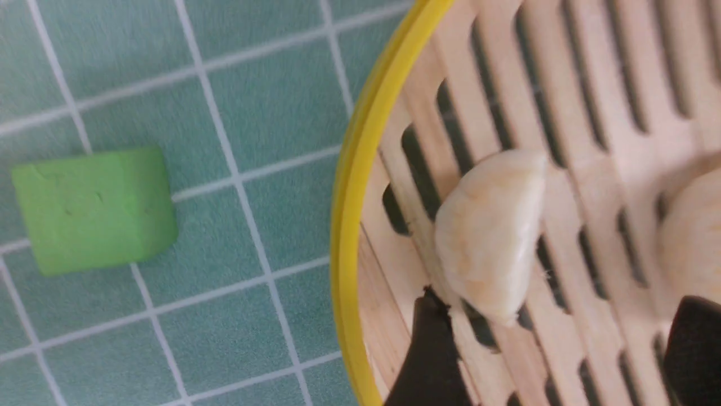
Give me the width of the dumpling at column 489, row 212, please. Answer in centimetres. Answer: 3.2 cm
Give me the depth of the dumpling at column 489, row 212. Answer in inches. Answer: 6.0 in
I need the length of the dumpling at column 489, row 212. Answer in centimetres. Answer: 5.0 cm
